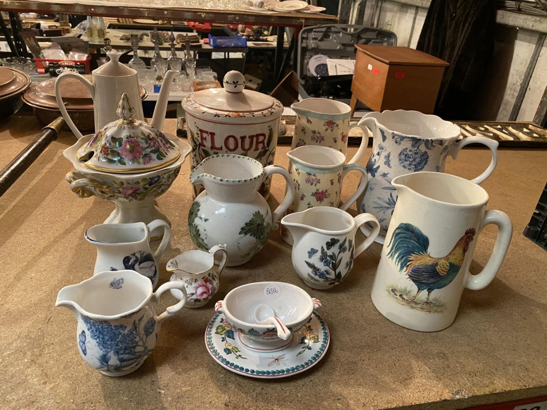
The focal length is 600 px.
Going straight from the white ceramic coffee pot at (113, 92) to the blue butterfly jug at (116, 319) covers 0.44 metres.
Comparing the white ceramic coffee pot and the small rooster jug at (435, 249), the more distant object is the white ceramic coffee pot.
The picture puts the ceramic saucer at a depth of 0.75 metres.
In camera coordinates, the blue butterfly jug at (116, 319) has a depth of 0.69 metres.
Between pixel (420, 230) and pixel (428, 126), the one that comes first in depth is pixel (420, 230).
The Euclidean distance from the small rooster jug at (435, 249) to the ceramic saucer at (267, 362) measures 0.26 metres.
